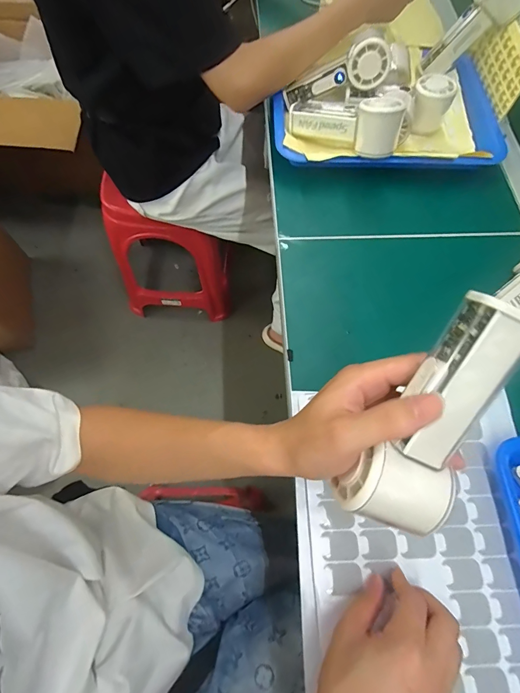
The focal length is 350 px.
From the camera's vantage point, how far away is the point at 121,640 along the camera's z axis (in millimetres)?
363

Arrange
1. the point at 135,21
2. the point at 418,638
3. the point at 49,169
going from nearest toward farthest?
the point at 418,638 → the point at 135,21 → the point at 49,169

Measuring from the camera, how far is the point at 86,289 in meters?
1.302

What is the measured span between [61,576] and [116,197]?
0.761 m

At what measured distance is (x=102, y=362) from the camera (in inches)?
46.59

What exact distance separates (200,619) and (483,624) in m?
0.310

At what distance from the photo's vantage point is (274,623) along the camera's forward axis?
0.416 m

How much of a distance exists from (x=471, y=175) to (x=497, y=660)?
0.565 meters

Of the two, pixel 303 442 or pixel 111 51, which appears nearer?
pixel 303 442

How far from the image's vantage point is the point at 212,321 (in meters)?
1.207

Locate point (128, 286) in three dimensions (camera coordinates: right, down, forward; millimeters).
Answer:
(-399, -182, 1059)

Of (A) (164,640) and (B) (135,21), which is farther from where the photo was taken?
(B) (135,21)

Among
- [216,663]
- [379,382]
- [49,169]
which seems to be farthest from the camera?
[49,169]

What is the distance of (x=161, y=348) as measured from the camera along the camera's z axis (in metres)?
1.192

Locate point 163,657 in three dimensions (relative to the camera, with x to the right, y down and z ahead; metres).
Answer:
(-0.105, 0.341, 0.383)

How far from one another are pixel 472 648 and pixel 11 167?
150.9cm

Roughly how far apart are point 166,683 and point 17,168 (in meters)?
1.368

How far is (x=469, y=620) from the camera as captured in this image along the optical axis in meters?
0.307

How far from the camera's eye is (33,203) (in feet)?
4.232

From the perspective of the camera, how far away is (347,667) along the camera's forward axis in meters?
0.244

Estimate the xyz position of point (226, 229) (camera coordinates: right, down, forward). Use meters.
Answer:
(-0.081, -0.280, 0.838)

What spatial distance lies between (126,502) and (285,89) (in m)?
0.638
